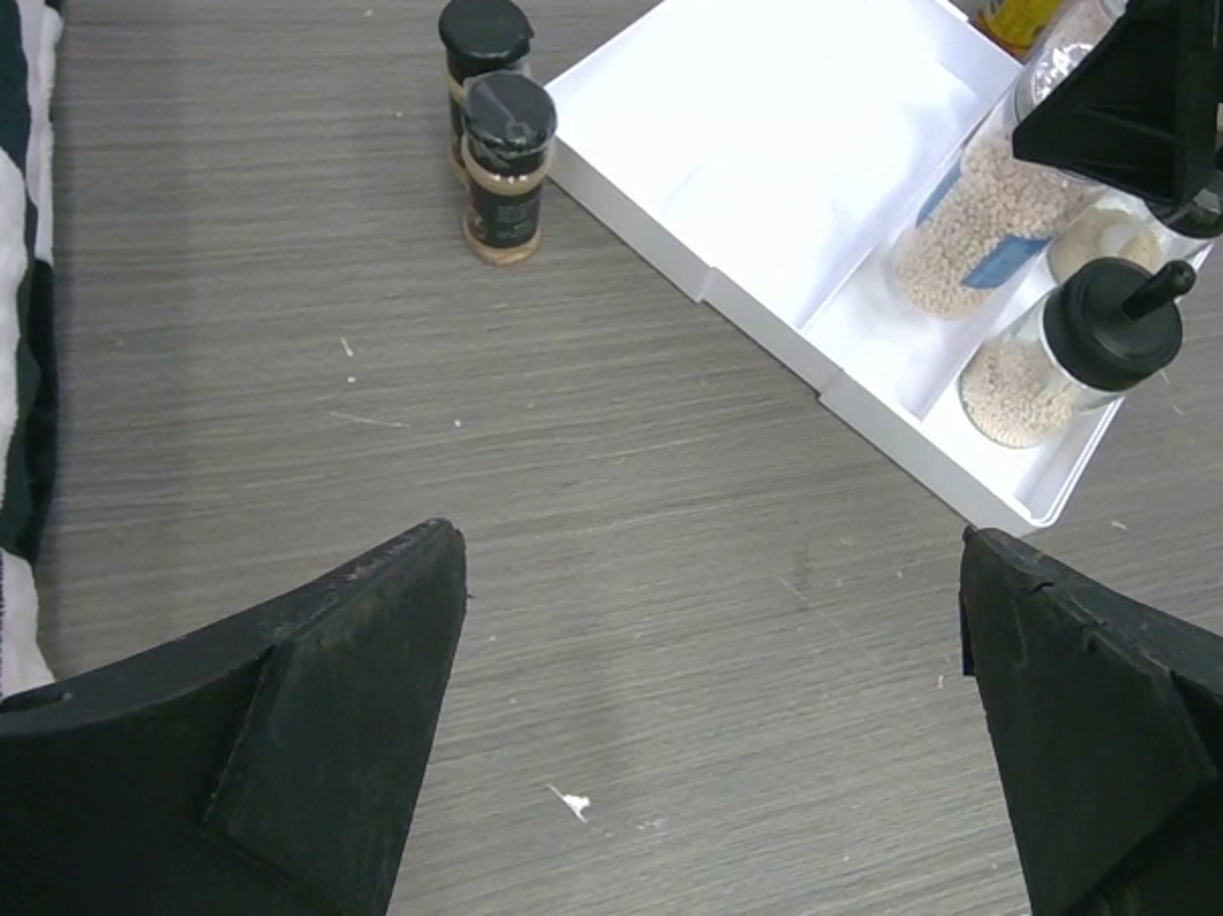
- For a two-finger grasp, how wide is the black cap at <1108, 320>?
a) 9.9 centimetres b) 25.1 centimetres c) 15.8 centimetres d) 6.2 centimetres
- d
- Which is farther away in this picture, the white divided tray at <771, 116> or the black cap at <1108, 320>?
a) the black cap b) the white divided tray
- b
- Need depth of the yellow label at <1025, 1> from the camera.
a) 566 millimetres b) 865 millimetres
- a
